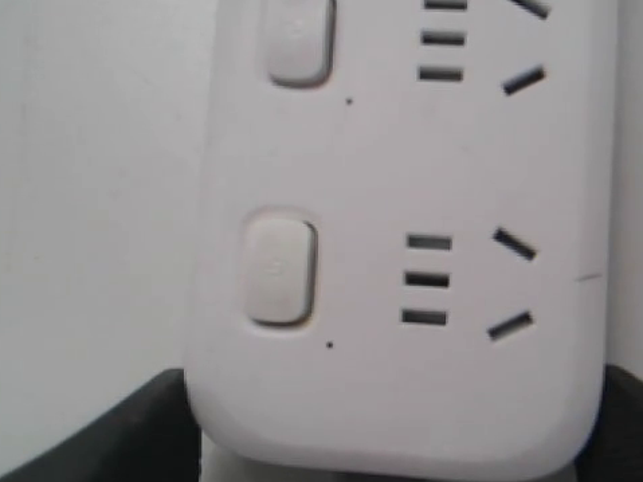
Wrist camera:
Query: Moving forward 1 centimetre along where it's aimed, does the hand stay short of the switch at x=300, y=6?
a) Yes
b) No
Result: a
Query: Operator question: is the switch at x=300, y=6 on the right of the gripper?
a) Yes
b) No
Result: b
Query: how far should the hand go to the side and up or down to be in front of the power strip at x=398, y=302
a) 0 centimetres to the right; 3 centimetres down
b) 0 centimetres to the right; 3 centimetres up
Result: b
